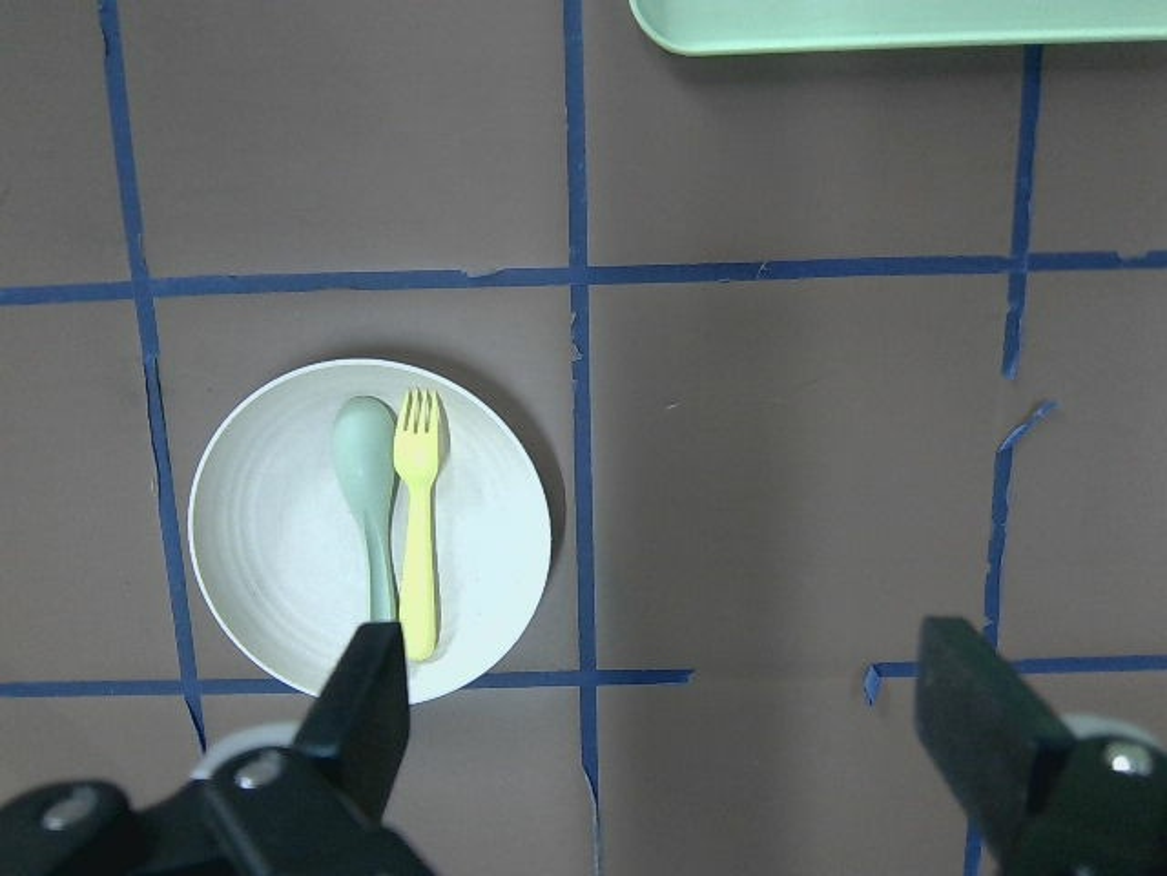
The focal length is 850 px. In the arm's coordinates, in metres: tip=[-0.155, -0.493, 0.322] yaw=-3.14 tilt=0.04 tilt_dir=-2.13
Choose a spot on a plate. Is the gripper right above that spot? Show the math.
Plate: pixel (278, 542)
Where the gripper would land: (620, 404)
Offset right in the image ≈ -0.198 m
Offset up in the image ≈ -0.078 m
Image right, in the arm's axes = (cos(yaw), sin(yaw)) = (cos(-3.14), sin(-3.14)) = (-1.000, -0.002)
Image up, in the arm's axes = (-sin(yaw), cos(yaw)) = (0.002, -1.000)
Move = offset right * image right + offset up * image up = -0.198 * (-1.000, -0.002) + (-0.078) * (0.002, -1.000) = (0.198, 0.078) m
New position = tip + move = (-0.155, -0.493) + (0.198, 0.078) = (0.043, -0.415) m
Distance to move = sqrt(0.198^2 + 0.078^2) = 0.213 m
Lined up (within 0.02 m)? 0.213 >= 0.02, so no
